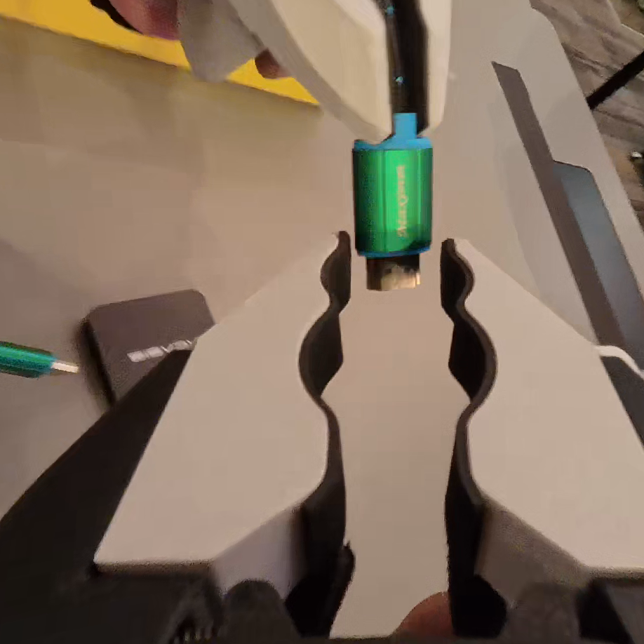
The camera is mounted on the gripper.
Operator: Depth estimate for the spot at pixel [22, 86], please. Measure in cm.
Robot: About 33.8 cm.
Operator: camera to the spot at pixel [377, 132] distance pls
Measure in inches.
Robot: I'd estimate 4.7 in.
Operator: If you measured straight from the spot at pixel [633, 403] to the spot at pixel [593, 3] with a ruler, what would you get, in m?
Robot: approx 3.500 m
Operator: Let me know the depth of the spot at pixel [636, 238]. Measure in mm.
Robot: I'd estimate 630 mm.
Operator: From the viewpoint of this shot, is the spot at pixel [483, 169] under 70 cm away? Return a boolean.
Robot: True
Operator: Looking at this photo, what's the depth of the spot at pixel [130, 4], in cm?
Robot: I'd estimate 17.8 cm.
